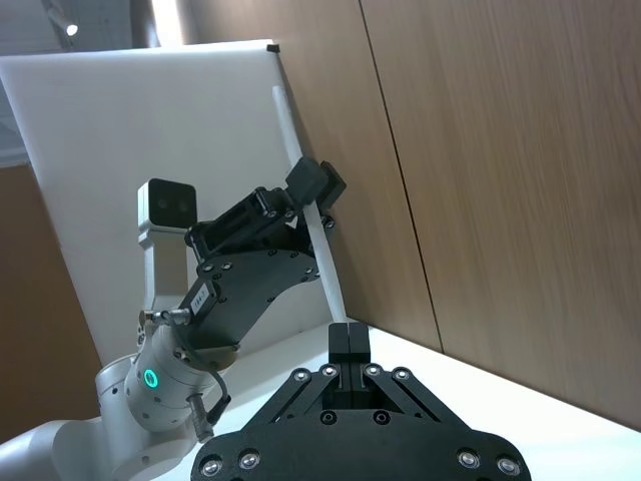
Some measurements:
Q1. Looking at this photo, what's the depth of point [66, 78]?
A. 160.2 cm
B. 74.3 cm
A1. B

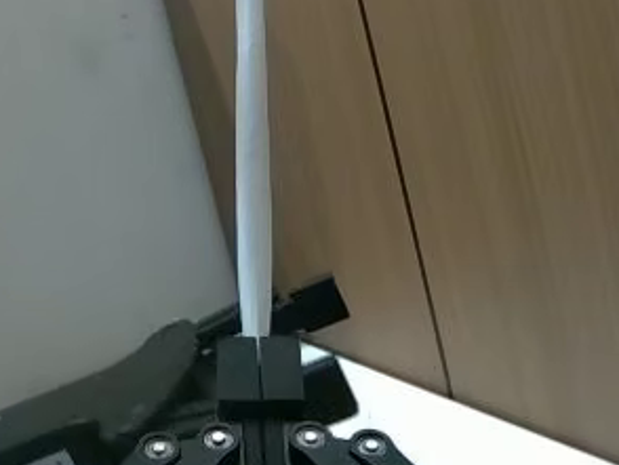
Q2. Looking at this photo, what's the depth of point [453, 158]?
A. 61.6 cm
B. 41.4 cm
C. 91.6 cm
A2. A

